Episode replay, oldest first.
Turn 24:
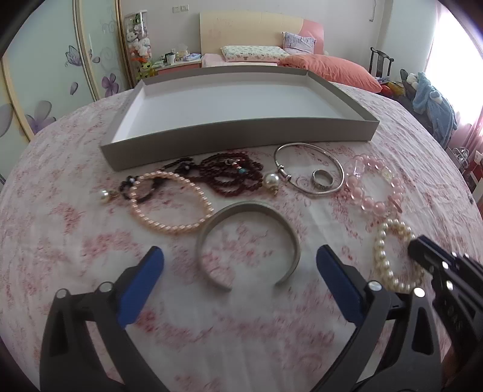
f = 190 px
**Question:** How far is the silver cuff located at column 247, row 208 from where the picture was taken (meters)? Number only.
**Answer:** 0.137

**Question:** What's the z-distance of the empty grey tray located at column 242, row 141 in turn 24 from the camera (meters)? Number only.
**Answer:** 0.171

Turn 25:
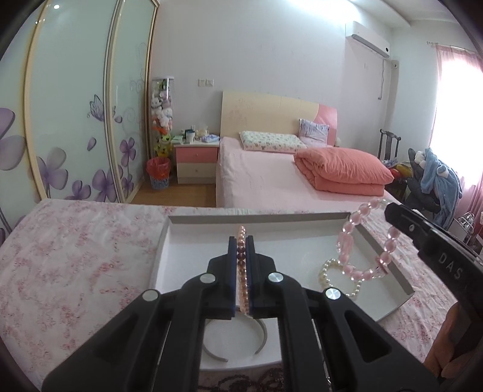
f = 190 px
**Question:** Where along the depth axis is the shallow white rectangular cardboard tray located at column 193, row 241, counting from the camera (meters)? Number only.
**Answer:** 0.264

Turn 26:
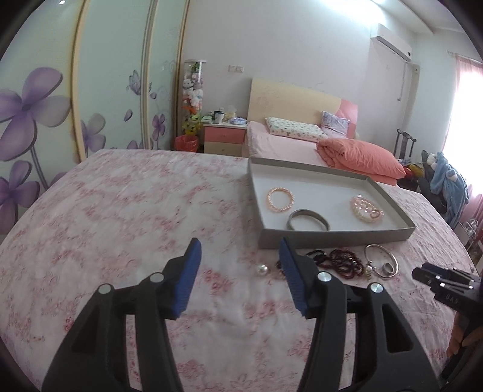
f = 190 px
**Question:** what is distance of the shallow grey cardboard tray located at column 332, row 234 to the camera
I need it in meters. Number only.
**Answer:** 0.212

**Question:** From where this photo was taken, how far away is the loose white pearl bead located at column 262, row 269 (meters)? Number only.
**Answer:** 0.190

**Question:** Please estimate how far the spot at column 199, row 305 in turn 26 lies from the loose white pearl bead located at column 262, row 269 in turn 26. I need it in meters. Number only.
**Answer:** 0.077

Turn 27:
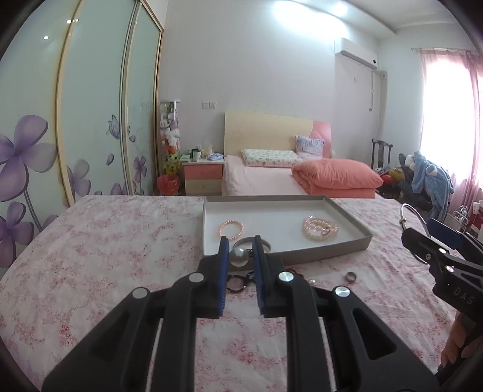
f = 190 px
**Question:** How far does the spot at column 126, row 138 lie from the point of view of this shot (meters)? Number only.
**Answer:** 1.313

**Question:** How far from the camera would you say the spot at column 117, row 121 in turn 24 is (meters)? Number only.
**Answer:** 0.168

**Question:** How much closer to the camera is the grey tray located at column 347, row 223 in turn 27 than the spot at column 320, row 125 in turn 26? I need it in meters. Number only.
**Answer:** 1.726

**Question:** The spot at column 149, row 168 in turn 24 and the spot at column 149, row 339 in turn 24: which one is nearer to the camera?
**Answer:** spot at column 149, row 339 in turn 24

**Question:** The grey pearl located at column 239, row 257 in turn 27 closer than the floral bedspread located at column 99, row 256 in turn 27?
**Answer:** Yep

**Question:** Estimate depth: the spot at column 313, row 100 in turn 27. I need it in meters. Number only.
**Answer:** 2.187

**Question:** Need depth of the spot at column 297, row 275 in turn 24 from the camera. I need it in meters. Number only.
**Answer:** 0.110

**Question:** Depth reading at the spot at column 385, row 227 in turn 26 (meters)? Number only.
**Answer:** 0.283

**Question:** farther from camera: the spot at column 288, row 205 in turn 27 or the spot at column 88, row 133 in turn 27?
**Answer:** spot at column 88, row 133 in turn 27

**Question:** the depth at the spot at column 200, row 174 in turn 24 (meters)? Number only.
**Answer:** 0.154

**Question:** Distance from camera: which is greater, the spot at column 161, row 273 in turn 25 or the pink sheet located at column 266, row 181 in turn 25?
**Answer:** pink sheet located at column 266, row 181 in turn 25

